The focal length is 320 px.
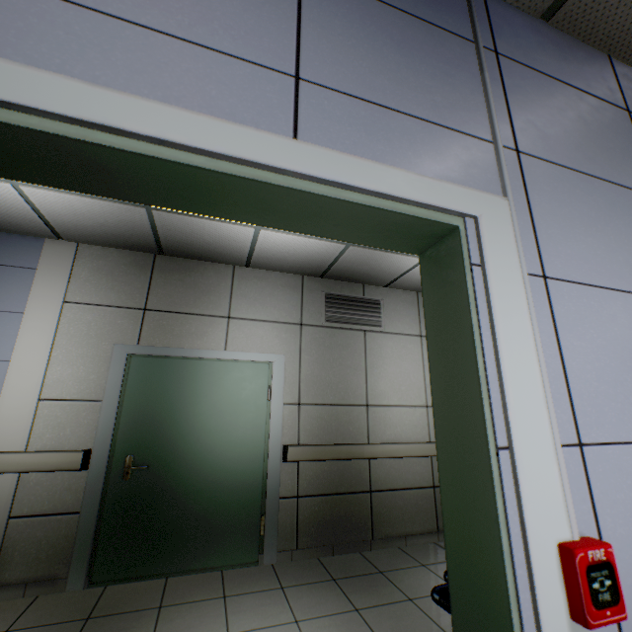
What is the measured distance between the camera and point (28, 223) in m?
3.16

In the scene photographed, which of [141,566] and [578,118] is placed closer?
[578,118]

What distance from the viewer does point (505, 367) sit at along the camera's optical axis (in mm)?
823

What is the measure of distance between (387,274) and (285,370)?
6.05ft

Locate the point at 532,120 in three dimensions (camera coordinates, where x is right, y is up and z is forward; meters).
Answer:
(0.84, 0.75, 1.22)

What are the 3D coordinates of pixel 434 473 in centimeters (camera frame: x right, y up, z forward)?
(157, -207, 416)

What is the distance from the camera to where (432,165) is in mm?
966

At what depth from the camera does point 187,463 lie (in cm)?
329

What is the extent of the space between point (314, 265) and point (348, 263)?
423mm

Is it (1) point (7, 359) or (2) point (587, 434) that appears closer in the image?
(2) point (587, 434)

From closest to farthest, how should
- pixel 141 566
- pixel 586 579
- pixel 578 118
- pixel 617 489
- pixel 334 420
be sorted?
1. pixel 586 579
2. pixel 617 489
3. pixel 578 118
4. pixel 141 566
5. pixel 334 420

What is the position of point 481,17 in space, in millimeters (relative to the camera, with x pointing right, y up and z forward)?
(685, 1238, 1310)

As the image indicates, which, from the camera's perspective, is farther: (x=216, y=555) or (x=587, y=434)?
(x=216, y=555)

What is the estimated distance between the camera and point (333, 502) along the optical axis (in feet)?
12.0

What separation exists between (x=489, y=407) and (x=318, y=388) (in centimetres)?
327

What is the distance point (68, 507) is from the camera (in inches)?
115

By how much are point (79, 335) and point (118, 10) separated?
338 centimetres

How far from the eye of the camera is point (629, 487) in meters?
0.87

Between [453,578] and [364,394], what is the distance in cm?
334

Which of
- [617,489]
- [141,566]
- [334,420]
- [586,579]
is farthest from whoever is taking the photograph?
[334,420]

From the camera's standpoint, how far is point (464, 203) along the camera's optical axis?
94cm

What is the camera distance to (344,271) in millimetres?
4148

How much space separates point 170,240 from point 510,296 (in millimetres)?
3414
